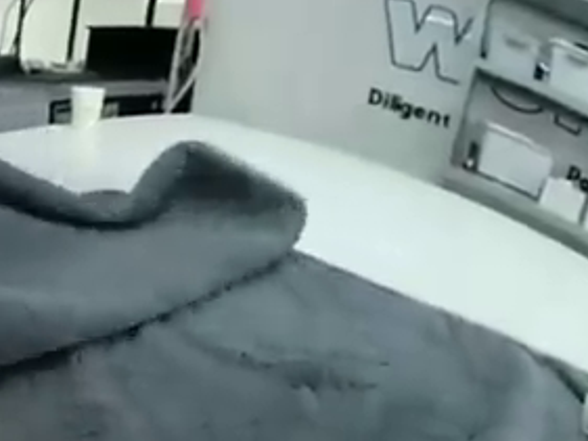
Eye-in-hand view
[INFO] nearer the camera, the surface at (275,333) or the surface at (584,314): the surface at (275,333)
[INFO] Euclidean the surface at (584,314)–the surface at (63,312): 24.3 inches
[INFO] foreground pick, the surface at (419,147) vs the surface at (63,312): the surface at (63,312)
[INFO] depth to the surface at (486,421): 9.3 inches
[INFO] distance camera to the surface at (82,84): 84.5 inches
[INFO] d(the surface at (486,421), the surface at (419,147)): 101.7 inches
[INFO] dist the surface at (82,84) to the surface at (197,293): 90.1 inches
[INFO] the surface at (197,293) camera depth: 11.2 inches
